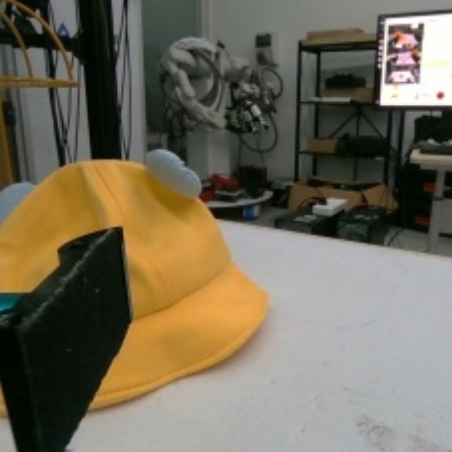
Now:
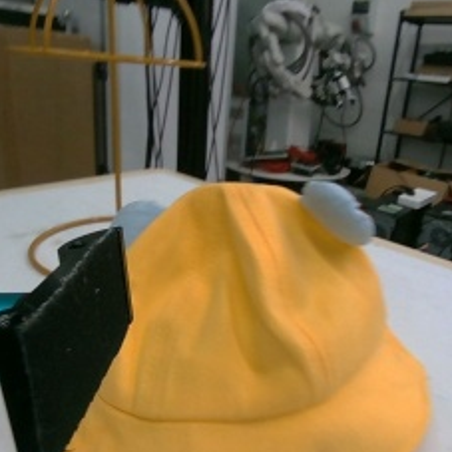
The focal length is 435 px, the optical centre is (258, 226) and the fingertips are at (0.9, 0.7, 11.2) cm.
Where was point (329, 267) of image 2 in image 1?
[174, 217]
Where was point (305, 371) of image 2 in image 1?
[147, 283]
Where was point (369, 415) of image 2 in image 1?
[207, 318]
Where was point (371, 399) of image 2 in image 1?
[210, 308]
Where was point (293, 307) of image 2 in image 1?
[138, 242]
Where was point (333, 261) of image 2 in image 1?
[177, 213]
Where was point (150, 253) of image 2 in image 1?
[24, 222]
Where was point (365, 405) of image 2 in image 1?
[204, 311]
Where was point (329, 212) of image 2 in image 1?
[161, 170]
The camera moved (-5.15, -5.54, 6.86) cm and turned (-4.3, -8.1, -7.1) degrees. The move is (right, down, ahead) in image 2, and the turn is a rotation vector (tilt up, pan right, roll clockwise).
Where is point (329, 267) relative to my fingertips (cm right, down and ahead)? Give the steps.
Match in image 1: (174, 217)
Lens distortion: small
With the camera's turn undone = (174, 217) rotated by (4.3, 8.1, 7.1) degrees = (240, 178)
Parallax in x = 240 − 329 = -89 px
Pixels from centre = 240 − 258 = -18 px
Depth = (focal length × move right − pixels from centre × move ahead) ÷ parallax = (435 × (-5.15) − (-18) × 6.86) ÷ (-89) = (-2240.25 − (-123.48)) ÷ (-89) = -2116.77 ÷ (-89) = 23.8 cm
Right of the camera = (x − centre x) × depth ÷ focal length = (329 − 258) × 23.8 ÷ 435 = 3.9 cm
Down from the camera = (y − centre y) × depth ÷ focal length = (267 − 226) × 23.8 ÷ 435 = 2.2 cm
From the fingertips = (right, down, depth) − fingertips = (3.9, 2.2, 23.8) − (0.9, 0.7, 11.2) = (3.0, 1.5, 12.6) cm
Would closing now pinch that exact spot? no
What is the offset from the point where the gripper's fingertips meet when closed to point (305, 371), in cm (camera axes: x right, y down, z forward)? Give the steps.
Match in image 1: (147, 283)
Lens distortion: small
With the camera's turn undone = (147, 283) rotated by (4.3, 8.1, 7.1) degrees = (207, 239)
Parallax in y = 239 − 371 = -132 px
Pixels from centre = 239 − 226 = 13 px
Depth = (focal length × move down − pixels from centre × move ahead) ÷ parallax = (435 × (-5.54) − 13 × 6.86) ÷ (-132) = (-2409.9 − 89.18) ÷ (-132) = -2499.08 ÷ (-132) = 18.9 cm
Right of the camera = (x − centre x) × depth ÷ focal length = (305 − 258) × 18.9 ÷ 435 = 2.0 cm
Down from the camera = (y − centre y) × depth ÷ focal length = (371 − 226) × 18.9 ÷ 435 = 6.3 cm
From the fingertips = (right, down, depth) − fingertips = (2.0, 6.3, 18.9) − (0.9, 0.7, 11.2) = (1.1, 5.6, 7.7) cm
Would closing now pinch that exact spot? no
